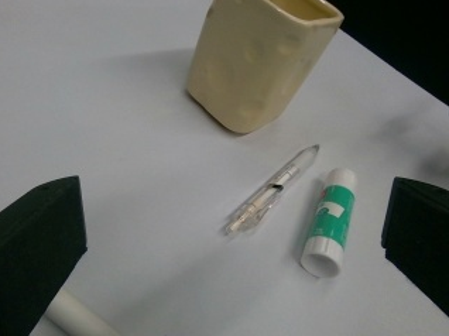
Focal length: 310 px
Q1. From this photo, how wide is the green-and-white glue stick? Roughly is fine. Reply in plain English.
A1. Somewhere near 23 mm.

